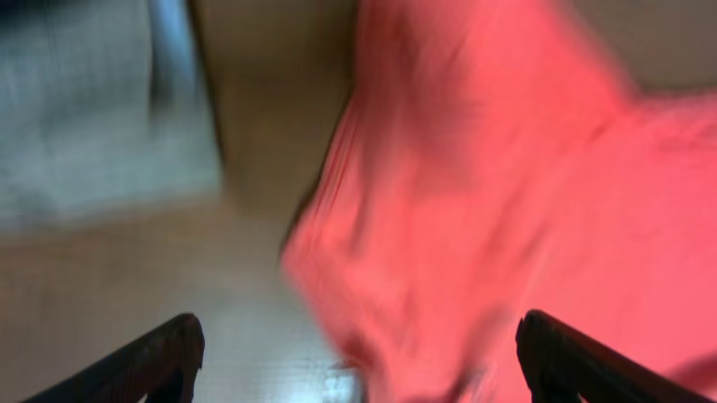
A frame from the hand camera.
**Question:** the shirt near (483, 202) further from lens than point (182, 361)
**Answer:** yep

